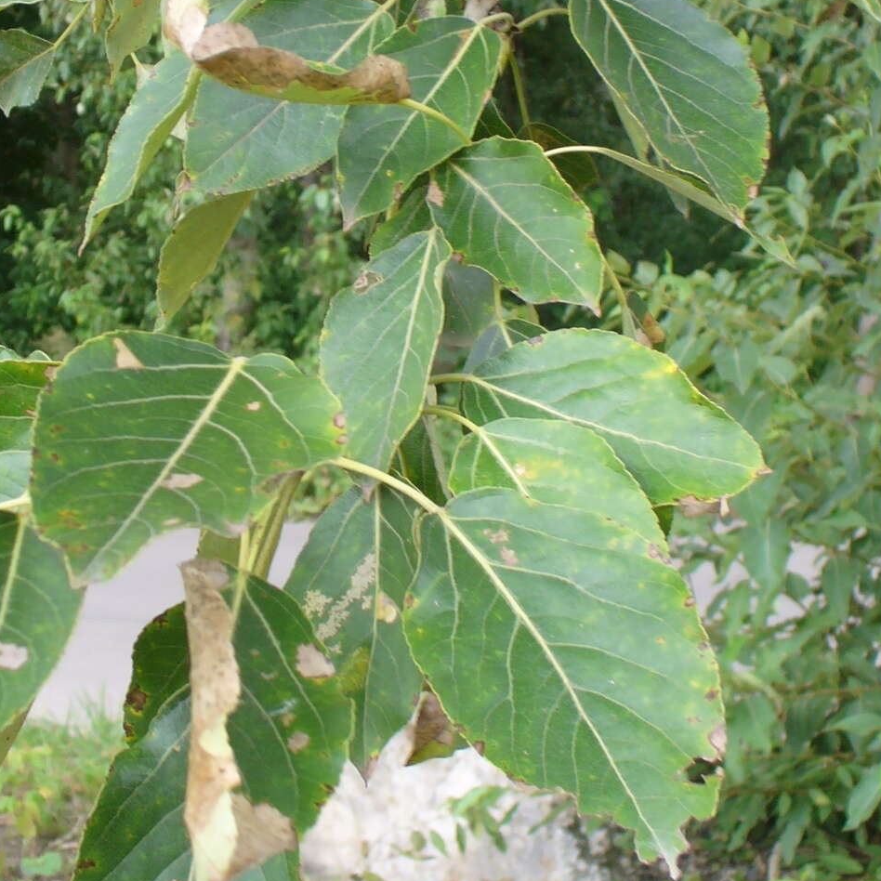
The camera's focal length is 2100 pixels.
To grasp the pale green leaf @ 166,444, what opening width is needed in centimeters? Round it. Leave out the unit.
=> 6
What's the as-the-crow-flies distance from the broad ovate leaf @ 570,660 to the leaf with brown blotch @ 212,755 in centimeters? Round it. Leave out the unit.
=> 15
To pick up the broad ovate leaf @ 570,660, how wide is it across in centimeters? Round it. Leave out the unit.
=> 9
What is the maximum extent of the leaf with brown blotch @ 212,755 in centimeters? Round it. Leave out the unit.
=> 9
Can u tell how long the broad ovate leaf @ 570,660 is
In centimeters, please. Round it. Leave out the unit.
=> 13
